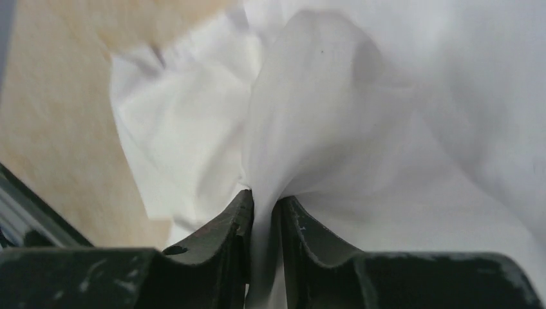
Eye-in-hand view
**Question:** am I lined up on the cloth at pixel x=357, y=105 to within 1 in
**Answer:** No

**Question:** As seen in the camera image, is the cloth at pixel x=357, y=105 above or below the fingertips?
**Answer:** Above

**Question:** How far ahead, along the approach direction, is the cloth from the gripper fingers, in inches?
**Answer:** 3.4 in

